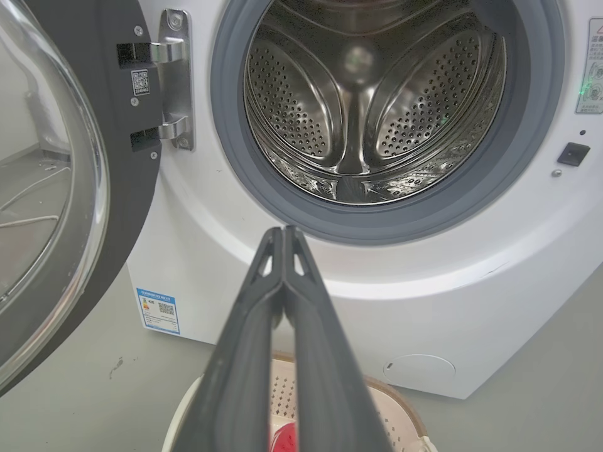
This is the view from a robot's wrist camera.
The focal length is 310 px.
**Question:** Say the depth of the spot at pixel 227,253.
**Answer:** 43.5cm

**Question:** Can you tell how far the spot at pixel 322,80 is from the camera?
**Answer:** 65.6cm

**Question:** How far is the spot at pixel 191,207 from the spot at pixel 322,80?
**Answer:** 42.7cm

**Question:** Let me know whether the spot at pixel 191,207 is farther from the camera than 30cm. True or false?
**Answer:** true

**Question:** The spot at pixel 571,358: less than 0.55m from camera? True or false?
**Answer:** false

